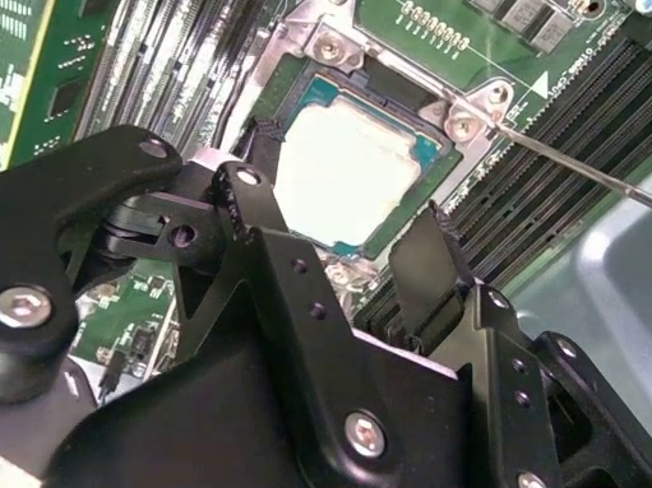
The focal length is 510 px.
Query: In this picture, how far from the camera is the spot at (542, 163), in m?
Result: 0.163 metres
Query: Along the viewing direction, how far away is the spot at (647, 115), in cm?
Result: 15.1 centimetres
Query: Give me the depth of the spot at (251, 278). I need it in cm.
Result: 8.7 centimetres
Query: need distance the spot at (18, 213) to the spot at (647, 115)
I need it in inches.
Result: 6.5 inches
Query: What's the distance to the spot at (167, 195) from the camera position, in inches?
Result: 3.8 inches
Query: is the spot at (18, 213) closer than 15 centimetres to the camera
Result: yep
